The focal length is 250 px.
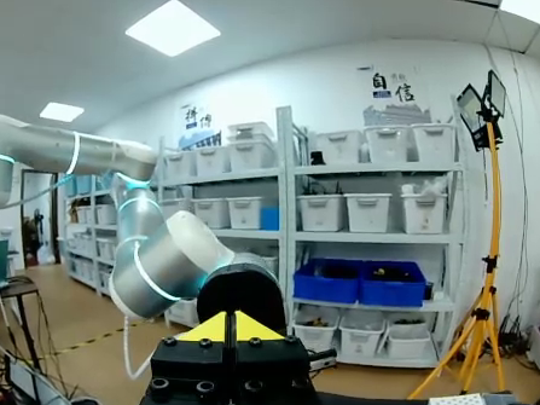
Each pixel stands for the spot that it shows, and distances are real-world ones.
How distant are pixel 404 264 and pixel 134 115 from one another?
3.714 meters

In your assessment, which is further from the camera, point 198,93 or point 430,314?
point 198,93

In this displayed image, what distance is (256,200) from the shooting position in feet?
5.867

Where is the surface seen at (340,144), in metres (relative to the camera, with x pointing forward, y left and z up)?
(1.603, -0.464, 0.380)

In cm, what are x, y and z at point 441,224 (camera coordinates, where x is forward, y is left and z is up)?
(127.1, -103.6, -10.4)

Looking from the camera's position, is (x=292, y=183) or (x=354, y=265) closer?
(x=292, y=183)

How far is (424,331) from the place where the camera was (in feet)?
4.598

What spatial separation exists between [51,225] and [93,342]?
13.858 feet

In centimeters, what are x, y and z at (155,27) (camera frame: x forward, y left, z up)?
(156.9, 85.9, 146.7)

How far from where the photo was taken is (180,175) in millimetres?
2060

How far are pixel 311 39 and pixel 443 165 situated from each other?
1.590 m

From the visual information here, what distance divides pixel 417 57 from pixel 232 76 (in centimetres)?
188.1

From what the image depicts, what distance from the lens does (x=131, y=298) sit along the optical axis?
11.37 inches

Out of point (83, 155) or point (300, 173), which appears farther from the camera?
point (300, 173)

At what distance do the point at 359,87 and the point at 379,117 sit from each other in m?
0.324

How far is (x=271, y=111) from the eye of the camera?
2.290 m

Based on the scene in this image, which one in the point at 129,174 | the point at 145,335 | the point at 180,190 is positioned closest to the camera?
the point at 129,174

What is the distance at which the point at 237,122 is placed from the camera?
2.436 m

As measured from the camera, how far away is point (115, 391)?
1025 millimetres

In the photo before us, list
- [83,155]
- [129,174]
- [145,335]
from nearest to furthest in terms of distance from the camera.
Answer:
[83,155]
[129,174]
[145,335]

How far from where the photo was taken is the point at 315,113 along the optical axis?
211.5 centimetres

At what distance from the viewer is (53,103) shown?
91.86 inches

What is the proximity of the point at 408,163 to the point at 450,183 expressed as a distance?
52.0cm
